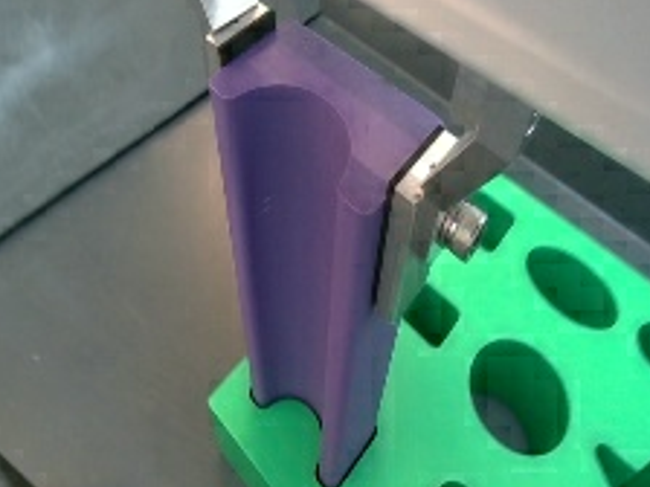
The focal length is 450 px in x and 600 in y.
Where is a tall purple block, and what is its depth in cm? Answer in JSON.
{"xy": [314, 143], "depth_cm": 12.6}
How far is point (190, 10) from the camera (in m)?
0.424
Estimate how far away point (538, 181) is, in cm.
37.9
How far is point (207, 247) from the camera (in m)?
0.349
